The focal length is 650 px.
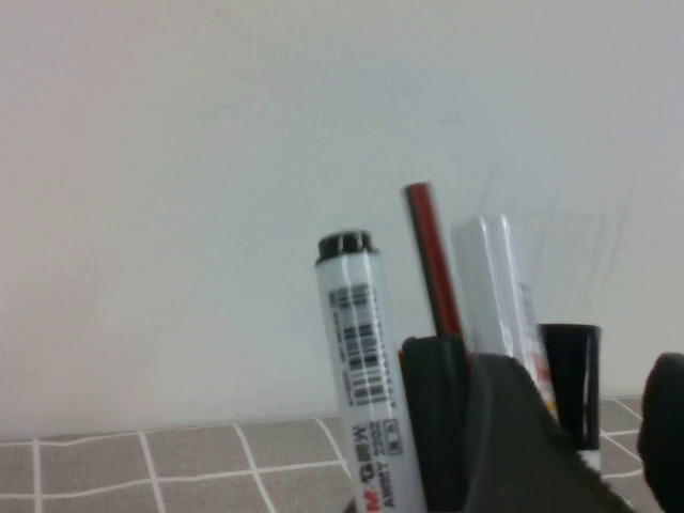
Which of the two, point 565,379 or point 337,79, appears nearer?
point 565,379

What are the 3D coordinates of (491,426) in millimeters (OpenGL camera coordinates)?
(20, -21, -84)

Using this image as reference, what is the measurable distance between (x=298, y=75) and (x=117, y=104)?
0.083 metres

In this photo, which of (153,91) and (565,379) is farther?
(153,91)

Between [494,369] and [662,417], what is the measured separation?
1.25 inches

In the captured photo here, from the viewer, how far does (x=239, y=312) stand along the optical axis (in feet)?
1.084

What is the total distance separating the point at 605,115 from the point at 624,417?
22.2cm

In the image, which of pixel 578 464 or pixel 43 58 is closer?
pixel 578 464

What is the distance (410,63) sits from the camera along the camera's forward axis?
12.77 inches

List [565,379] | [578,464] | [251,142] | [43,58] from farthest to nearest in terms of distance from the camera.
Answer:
[251,142]
[43,58]
[565,379]
[578,464]

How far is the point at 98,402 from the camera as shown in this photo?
31.3 cm

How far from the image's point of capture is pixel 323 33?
302mm

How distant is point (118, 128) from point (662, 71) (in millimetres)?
313

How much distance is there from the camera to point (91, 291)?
29.6cm

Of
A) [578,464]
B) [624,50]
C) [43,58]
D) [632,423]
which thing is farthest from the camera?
[632,423]

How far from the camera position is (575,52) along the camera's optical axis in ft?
1.184

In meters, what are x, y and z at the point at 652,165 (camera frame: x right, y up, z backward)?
(0.200, 0.063, -0.411)

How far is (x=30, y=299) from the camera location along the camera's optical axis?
0.286 m

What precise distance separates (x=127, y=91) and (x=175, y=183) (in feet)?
0.145

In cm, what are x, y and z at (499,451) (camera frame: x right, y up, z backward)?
(2.0, -2.2, -7.7)

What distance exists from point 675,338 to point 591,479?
1.564 feet

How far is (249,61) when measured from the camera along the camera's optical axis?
0.293 metres

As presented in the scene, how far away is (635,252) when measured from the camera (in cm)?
43.4
